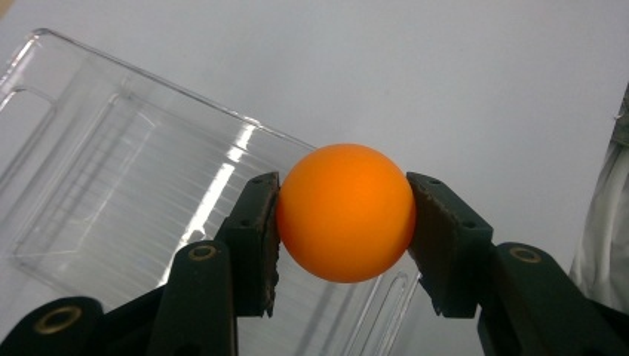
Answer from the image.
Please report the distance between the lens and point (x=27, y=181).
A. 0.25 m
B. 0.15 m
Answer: A
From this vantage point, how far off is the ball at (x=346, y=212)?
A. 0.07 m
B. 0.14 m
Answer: A
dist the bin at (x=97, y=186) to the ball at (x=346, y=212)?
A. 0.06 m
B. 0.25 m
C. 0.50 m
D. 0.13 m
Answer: B
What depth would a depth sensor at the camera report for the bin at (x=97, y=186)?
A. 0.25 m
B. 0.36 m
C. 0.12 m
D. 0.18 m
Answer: A
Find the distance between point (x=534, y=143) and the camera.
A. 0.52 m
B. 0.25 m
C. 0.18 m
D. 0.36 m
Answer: B
